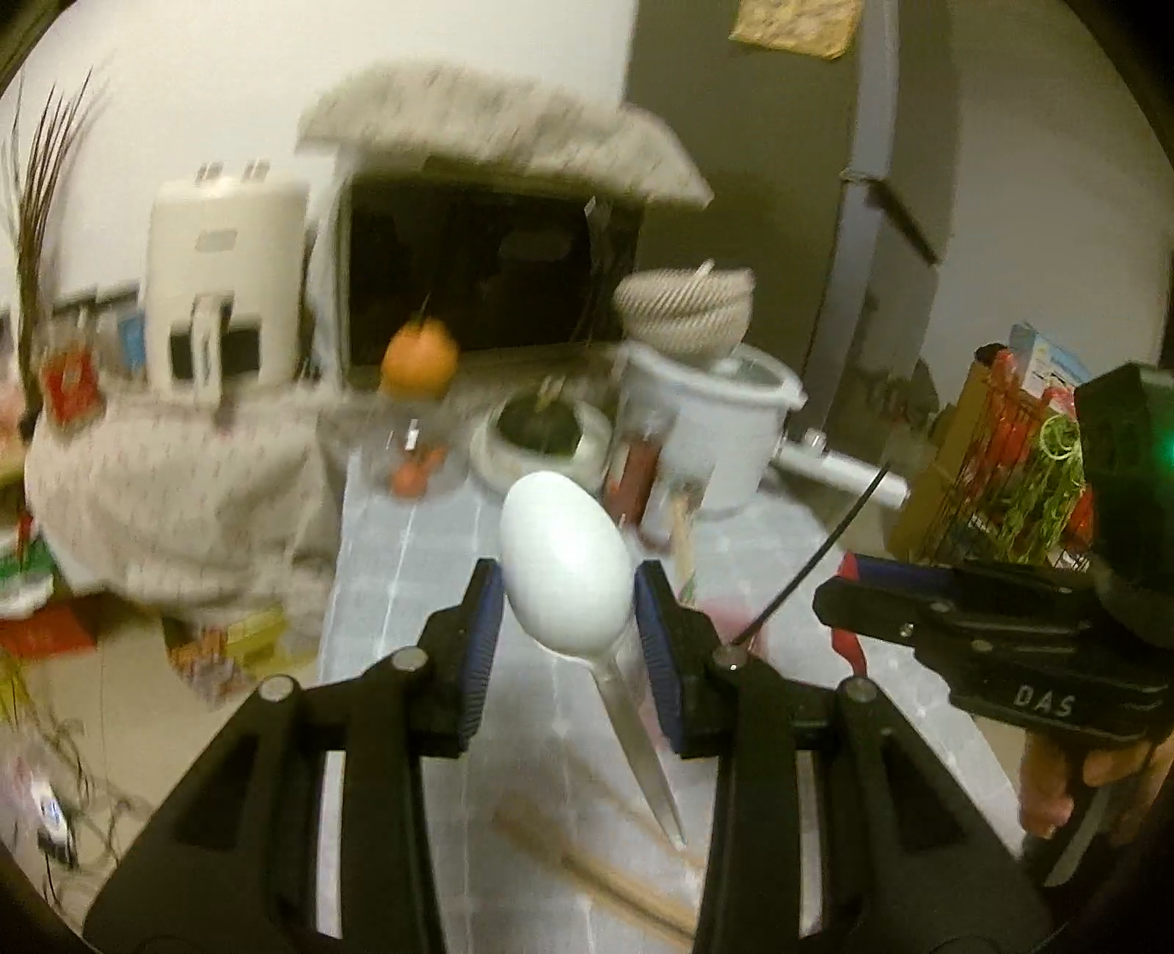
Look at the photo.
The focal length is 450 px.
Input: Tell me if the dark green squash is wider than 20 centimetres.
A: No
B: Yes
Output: A: No
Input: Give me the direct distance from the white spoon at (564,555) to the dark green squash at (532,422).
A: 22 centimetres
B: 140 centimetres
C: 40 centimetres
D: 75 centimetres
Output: C: 40 centimetres
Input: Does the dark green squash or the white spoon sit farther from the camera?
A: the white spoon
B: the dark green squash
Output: B: the dark green squash
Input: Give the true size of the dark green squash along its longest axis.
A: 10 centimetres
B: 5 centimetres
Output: A: 10 centimetres
